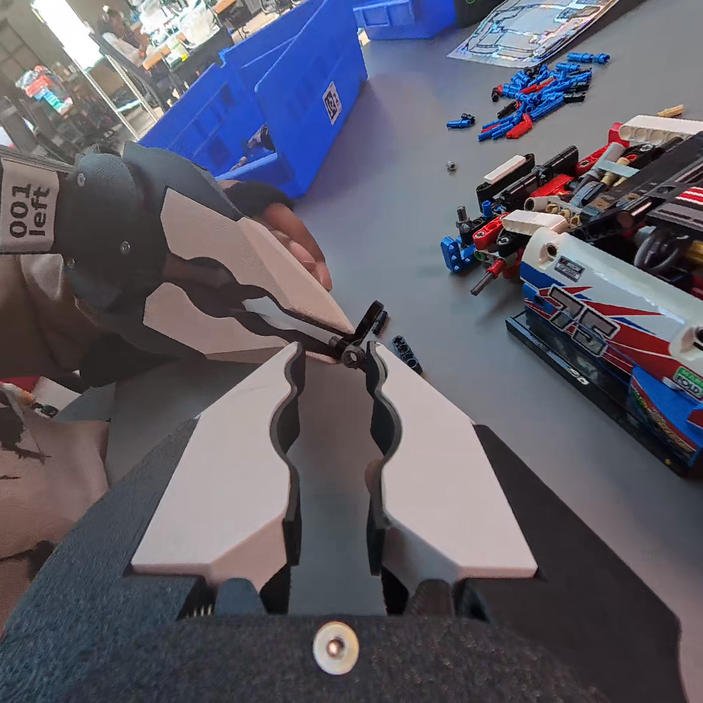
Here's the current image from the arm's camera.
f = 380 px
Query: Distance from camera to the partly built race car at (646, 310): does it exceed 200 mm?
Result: no
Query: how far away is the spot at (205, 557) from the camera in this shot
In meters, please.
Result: 0.060 m or so.
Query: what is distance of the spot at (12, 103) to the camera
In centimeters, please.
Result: That's 354.1 cm.
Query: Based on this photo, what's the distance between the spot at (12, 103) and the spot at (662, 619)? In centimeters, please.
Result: Approximately 519.7 cm.
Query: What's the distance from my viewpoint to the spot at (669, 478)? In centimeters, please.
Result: Roughly 13.6 cm from the viewpoint.
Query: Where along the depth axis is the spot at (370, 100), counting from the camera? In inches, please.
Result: It's about 19.9 in away.
